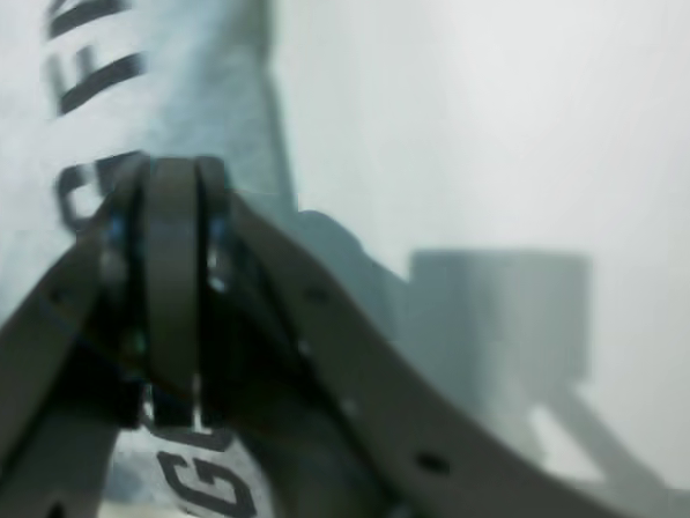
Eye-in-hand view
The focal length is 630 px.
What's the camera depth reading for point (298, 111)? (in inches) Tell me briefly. Roughly 7.2 inches from the viewpoint.
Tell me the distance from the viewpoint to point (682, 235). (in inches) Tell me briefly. About 6.7 inches.
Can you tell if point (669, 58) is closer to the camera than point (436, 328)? Yes.
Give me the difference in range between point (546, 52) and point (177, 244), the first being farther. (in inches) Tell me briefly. Approximately 3.1 inches.
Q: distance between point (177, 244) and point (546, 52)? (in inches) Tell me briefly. Roughly 4.6 inches in a straight line.
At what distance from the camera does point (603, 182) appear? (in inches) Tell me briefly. It's 6.7 inches away.
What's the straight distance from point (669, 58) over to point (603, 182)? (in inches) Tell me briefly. My estimate is 1.2 inches.
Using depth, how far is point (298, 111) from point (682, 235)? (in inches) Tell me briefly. Looks like 4.0 inches.
